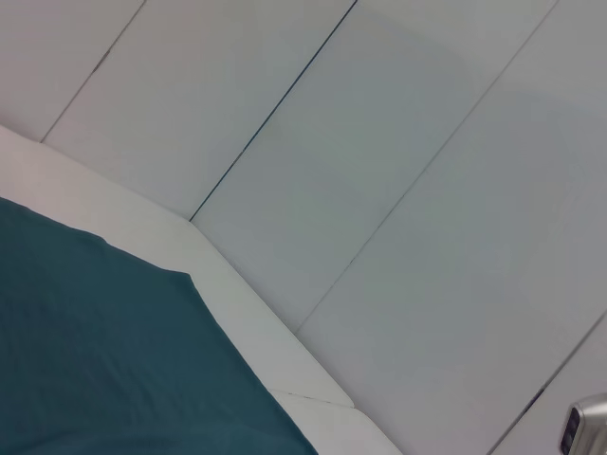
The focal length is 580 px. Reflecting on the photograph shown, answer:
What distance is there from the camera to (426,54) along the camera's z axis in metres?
1.115

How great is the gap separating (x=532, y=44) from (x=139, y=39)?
676 mm

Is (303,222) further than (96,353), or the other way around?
(303,222)

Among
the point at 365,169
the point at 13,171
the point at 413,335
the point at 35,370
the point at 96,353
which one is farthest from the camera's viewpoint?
the point at 365,169

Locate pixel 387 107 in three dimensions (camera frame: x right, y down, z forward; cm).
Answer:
(17.5, -24.2, 112.8)

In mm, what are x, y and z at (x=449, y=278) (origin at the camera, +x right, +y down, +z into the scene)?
(253, 78, 969)

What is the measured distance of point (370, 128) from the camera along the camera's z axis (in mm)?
1134

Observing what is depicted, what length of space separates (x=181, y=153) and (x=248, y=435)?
739 mm

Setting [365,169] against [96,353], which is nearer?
[96,353]

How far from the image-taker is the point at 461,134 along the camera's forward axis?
1.034 metres

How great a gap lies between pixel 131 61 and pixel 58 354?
675 mm

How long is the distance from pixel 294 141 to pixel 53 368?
84.3 centimetres

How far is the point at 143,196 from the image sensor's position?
117.7 centimetres

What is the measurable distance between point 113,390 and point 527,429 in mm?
623

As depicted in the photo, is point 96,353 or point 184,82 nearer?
point 96,353

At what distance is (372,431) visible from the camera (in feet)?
2.937

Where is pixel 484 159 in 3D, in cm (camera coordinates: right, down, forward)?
(32.0, -12.4, 99.9)

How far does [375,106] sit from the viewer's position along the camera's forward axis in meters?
1.142

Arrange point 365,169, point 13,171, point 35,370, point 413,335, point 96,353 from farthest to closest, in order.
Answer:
point 365,169, point 413,335, point 13,171, point 96,353, point 35,370

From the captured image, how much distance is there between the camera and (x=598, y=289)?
846 millimetres

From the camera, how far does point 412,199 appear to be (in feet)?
3.439

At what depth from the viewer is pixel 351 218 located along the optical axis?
1.101m

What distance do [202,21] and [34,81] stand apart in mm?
307
